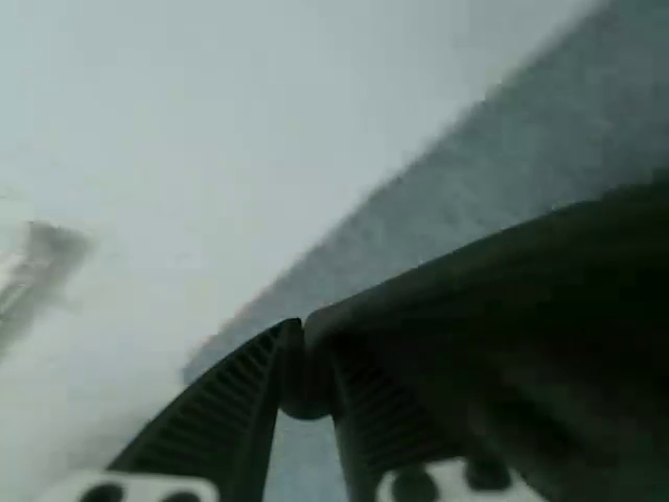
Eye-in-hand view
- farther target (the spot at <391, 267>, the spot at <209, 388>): The spot at <391, 267>.
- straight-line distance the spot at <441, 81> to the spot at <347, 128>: 98 mm.
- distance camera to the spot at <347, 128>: 468 mm.
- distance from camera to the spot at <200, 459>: 83 mm.
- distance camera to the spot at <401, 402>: 99 mm.
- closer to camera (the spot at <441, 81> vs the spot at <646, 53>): The spot at <646, 53>.
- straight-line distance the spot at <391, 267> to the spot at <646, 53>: 241 mm.
